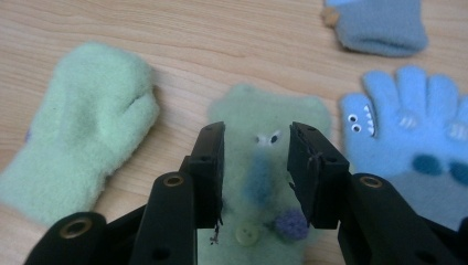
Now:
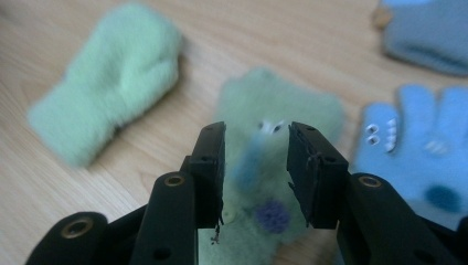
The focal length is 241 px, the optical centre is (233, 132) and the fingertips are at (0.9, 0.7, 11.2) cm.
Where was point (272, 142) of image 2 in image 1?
[274, 154]
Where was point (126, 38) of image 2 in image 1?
[93, 80]
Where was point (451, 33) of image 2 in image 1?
[391, 22]
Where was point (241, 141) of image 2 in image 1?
[243, 160]
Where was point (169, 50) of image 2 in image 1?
[143, 83]
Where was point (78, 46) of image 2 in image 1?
[37, 100]
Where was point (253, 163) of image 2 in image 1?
[263, 178]
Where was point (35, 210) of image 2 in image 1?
out of view
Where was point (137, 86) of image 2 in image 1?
[119, 129]
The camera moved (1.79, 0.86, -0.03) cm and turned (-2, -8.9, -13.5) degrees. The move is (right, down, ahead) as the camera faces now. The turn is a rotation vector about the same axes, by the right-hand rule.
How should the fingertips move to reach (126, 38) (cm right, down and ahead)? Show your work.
Same point in image 1: (93, 80)
Lens distortion: small
With the camera's turn undone = (93, 80) rotated by (2, 8.9, 13.5) degrees = (153, 50)
Disparity in x = 153 - 126 = 27 px
Pixels from centre = 153 - 233 = -80 px
Depth = (focal length * move right - pixels from centre * move ahead) / disparity = (241 * 1.79 - (-80) * (-0.03)) / 27 = (431.39 - 2.4) / 27 = 428.99 / 27 = 15.9 cm
Right of the camera = (x - centre x) * depth / focal length = (126 - 233) * 15.9 / 241 = -7.1 cm
Down from the camera = (y - centre y) * depth / focal length = (38 - 132) * 15.9 / 241 = -6.2 cm
From the fingertips = (right, down, depth) - fingertips = (-7.1, -6.2, 15.9) - (0.9, 0.7, 11.2) = (-8.0, -6.9, 4.7) cm
Between the fingers? no
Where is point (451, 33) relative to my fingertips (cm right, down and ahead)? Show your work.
Same point in image 1: (391, 22)
Lens distortion: small
With the camera's turn undone = (391, 22) rotated by (2, 8.9, 13.5) degrees = (481, 47)
Disparity in x = 481 - 451 = 30 px
Pixels from centre = 481 - 233 = 248 px
Depth = (focal length * move right - pixels from centre * move ahead) / disparity = (241 * 1.79 - 248 * (-0.03)) / 30 = (431.39 - (-7.44)) / 30 = 438.83 / 30 = 14.6 cm
Right of the camera = (x - centre x) * depth / focal length = (451 - 233) * 14.6 / 241 = 13.2 cm
Down from the camera = (y - centre y) * depth / focal length = (33 - 132) * 14.6 / 241 = -6.0 cm
From the fingertips = (right, down, depth) - fingertips = (13.2, -6.0, 14.6) - (0.9, 0.7, 11.2) = (12.3, -6.7, 3.4) cm
Between the fingers? no
